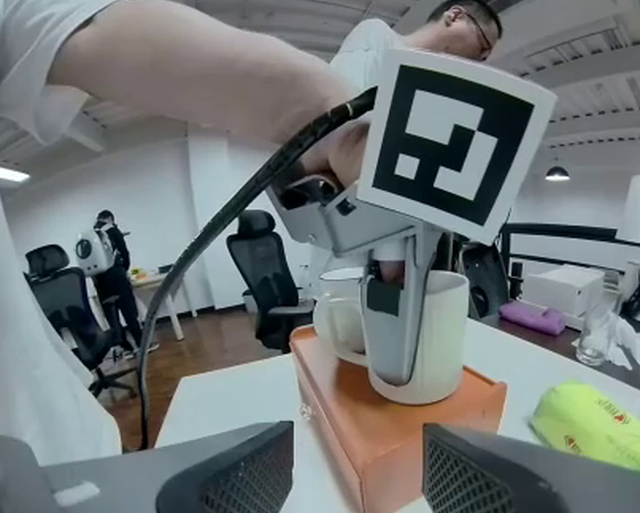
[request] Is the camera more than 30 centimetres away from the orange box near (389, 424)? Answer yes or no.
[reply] No.
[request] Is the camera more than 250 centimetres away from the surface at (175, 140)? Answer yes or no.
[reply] Yes.
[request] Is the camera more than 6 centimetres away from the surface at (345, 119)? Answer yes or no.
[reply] Yes.
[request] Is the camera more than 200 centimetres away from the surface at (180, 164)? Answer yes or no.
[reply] Yes.
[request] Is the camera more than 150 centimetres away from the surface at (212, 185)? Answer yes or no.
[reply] Yes.
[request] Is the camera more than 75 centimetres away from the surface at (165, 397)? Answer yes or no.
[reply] Yes.
